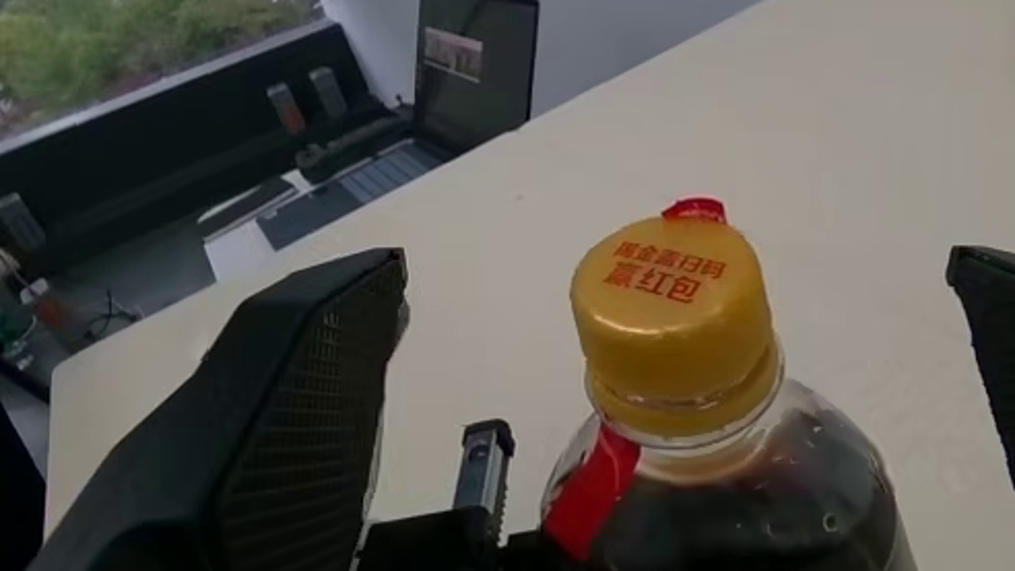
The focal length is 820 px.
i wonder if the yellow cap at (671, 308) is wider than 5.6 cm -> No.
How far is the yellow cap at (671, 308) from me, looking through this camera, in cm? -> 10.2 cm.
